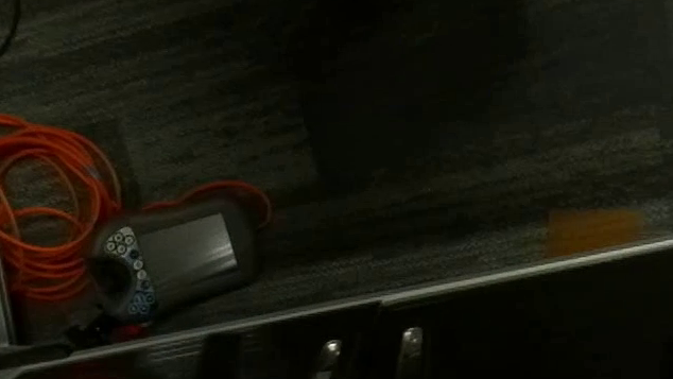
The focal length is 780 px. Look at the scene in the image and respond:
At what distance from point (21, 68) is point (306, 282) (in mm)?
583

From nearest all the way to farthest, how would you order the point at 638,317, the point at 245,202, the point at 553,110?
1. the point at 638,317
2. the point at 553,110
3. the point at 245,202

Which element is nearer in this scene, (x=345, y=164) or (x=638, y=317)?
(x=638, y=317)

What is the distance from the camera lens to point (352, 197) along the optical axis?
1248 mm

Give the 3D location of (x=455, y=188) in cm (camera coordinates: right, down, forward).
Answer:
(18.4, 0.0, 122.1)

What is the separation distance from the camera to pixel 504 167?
1.203 meters

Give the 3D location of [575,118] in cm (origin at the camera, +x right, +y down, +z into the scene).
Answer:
(35.0, -10.3, 117.2)

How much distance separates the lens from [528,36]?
1.155 meters

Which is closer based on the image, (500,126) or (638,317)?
(638,317)

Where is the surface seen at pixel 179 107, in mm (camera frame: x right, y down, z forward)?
(-252, -130, 1255)

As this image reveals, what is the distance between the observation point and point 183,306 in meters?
1.301

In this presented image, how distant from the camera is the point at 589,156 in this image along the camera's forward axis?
3.877 ft

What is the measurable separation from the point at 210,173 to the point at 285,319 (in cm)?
30.3

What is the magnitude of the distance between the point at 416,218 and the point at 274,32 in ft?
1.187

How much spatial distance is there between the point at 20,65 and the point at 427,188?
68.9 cm

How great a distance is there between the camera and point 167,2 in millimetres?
1218

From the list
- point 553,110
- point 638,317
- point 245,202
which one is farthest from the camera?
point 245,202

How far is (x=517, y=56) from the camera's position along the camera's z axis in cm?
116.4

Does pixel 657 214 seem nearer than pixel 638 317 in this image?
No

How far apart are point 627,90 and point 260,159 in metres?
0.558

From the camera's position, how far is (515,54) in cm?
116.3

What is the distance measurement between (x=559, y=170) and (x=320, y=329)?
0.450 meters

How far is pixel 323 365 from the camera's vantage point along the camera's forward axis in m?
0.898
